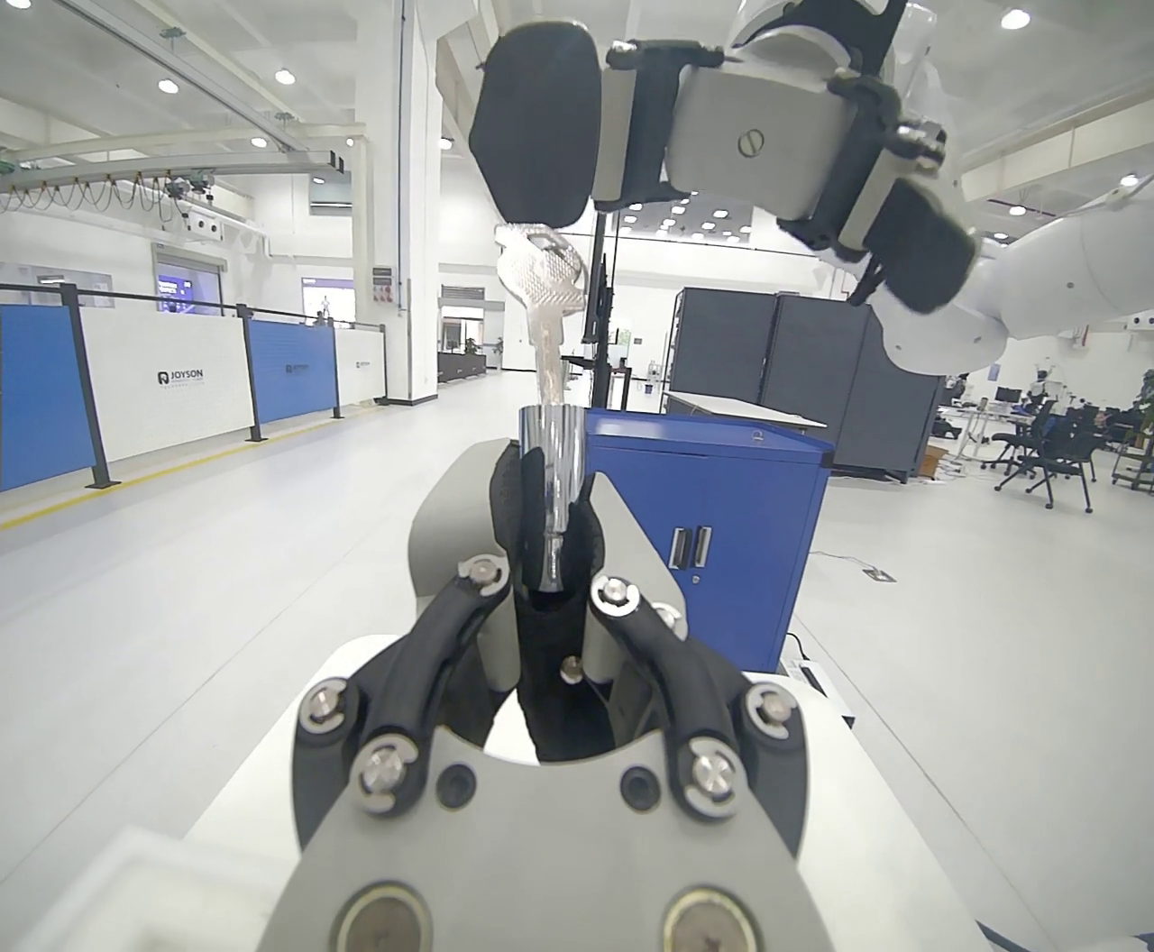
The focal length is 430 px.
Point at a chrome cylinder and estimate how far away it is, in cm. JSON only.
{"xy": [551, 434], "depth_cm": 11.6}
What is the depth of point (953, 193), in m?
0.108
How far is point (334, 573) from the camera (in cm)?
180.5
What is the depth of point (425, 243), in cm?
542.1
